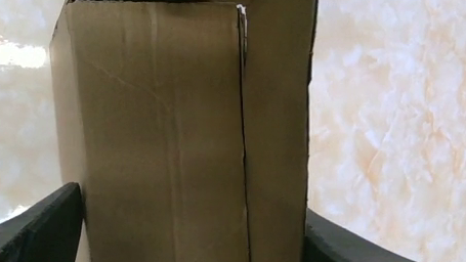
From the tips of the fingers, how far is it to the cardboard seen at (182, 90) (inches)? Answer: 1.6in
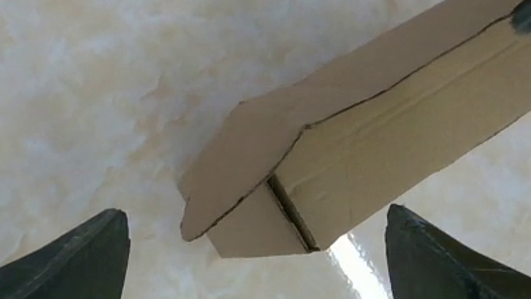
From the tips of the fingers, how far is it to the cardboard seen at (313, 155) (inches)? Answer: 2.3in
